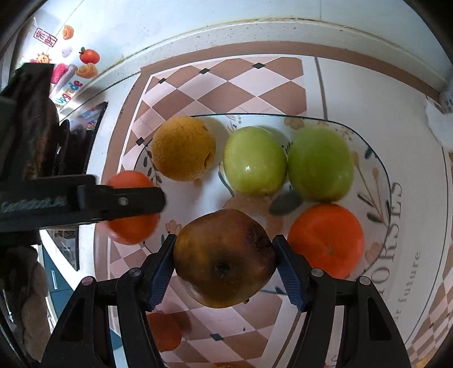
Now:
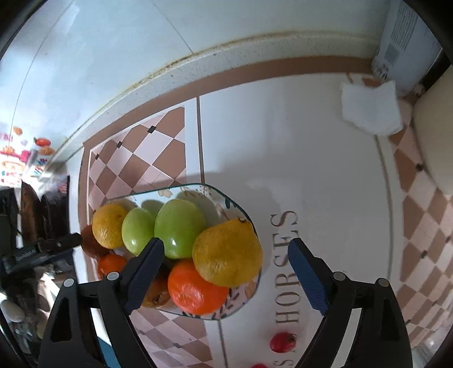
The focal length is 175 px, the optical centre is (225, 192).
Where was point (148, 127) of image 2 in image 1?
[253, 63]
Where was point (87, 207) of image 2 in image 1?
[128, 135]
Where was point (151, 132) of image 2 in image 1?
[257, 67]
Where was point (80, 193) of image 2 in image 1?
[120, 119]
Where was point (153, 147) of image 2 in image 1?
[259, 81]
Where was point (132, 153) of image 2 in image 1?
[226, 81]
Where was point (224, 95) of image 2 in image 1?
[342, 66]
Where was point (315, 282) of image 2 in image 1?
on the gripper
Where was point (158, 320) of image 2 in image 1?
hidden
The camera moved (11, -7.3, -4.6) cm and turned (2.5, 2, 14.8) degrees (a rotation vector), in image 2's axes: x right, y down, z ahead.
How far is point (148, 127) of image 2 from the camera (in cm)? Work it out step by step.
Match in image 1: (253, 63)
Lens distortion: too large to triangulate
Depth by eye ≈ 25.0 cm
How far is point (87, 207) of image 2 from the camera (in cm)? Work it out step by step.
Match in image 1: (128, 135)
Lens distortion: too large to triangulate
Depth by eye ≈ 29.1 cm
